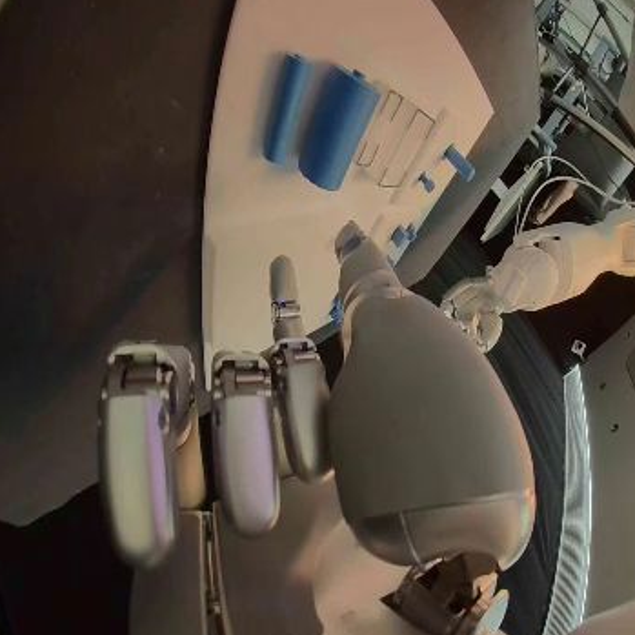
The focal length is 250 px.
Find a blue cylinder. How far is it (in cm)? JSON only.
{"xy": [344, 108], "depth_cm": 12.2}
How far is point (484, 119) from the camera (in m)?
0.280
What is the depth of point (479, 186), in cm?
52.4
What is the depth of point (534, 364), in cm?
166.0
